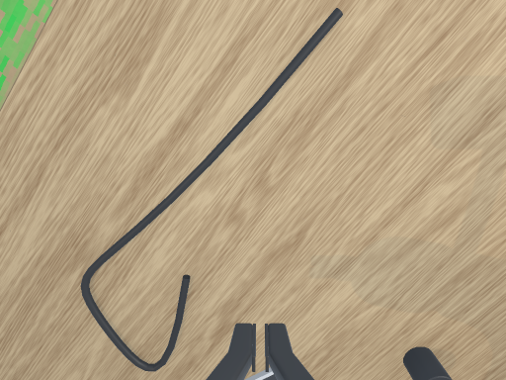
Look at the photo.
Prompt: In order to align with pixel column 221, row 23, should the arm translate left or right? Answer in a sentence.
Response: For pixel column 221, row 23, it's left.

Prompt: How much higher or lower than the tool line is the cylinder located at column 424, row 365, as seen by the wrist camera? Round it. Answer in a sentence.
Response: Shift 10 cm down to line up.

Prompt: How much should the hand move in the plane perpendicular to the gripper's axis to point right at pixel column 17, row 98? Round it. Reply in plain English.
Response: 16 cm left and 11 cm up in the end effector's frame.

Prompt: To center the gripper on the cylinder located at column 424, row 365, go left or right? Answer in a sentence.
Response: Pretty sure it's right.

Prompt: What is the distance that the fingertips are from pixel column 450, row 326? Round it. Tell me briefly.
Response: Estimated at 20 cm.

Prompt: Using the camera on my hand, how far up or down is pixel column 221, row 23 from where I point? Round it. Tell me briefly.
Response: 16 cm up in the tool frame.

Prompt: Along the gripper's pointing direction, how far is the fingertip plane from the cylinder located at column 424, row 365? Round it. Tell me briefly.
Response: 7 cm forward.

